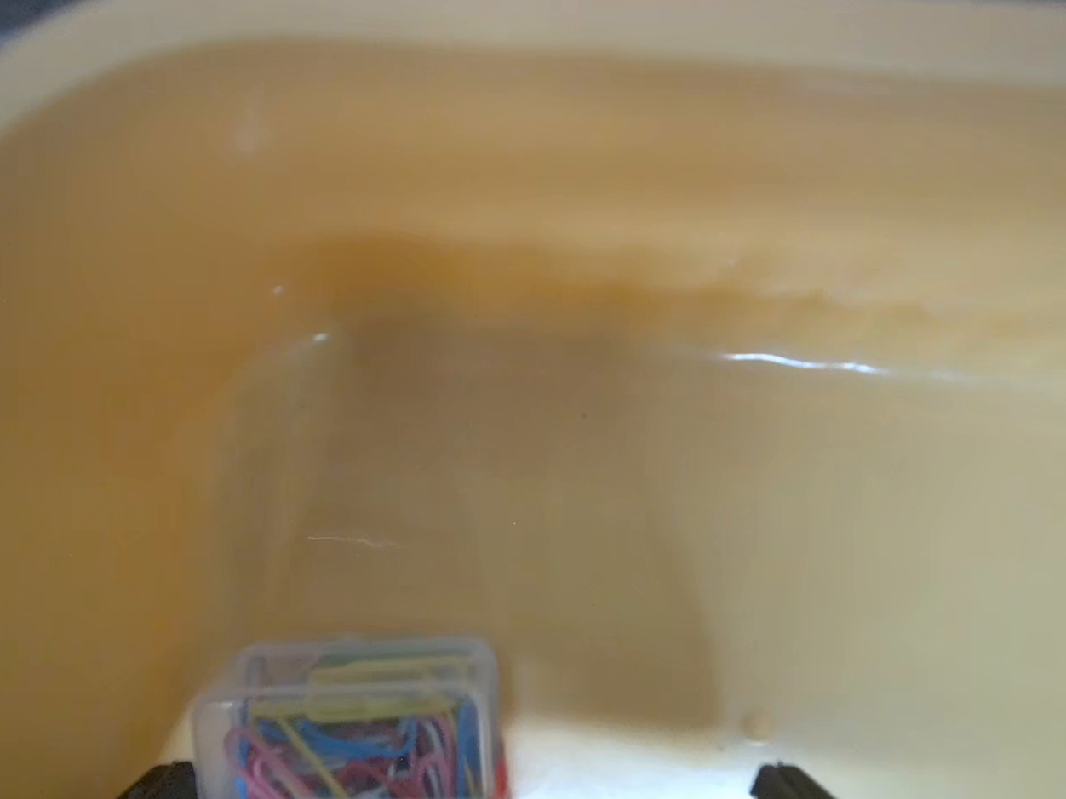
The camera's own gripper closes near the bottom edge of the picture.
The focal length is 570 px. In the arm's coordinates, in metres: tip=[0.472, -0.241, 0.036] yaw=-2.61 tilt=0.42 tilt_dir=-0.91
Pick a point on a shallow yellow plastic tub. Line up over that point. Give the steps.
Shallow yellow plastic tub: pixel (722, 343)
Going straight down, the gripper lands at: (474, 792)
Offset right in the image: about 0.044 m
Offset up in the image: about 0.071 m
Image right, in the arm's axes = (cos(yaw), sin(yaw)) = (cos(-2.61), sin(-2.61)) = (-0.862, -0.507)
Image up, in the arm's axes = (-sin(yaw), cos(yaw)) = (0.507, -0.862)
Move = offset right * image right + offset up * image up = 0.044 * (-0.862, -0.507) + 0.071 * (0.507, -0.862) = (-0.002, -0.084) m
Goal = tip + move = (0.472, -0.241) + (-0.002, -0.084) = (0.470, -0.325) m
Length of the move = sqrt((-0.002)^2 + (-0.084)^2) = 0.084 m
Lined up to begin with (within 0.02 m)? 0.084 >= 0.02, so no
